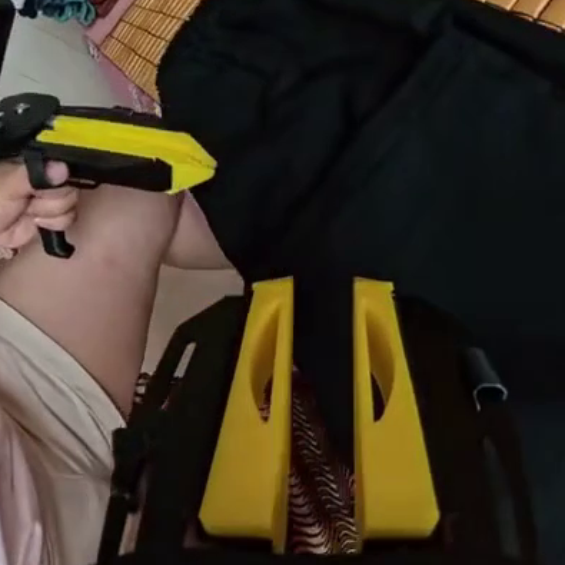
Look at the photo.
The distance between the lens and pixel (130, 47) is 595 mm.
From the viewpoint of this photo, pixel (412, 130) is 225 mm away.
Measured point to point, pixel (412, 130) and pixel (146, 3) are 682 mm apart.
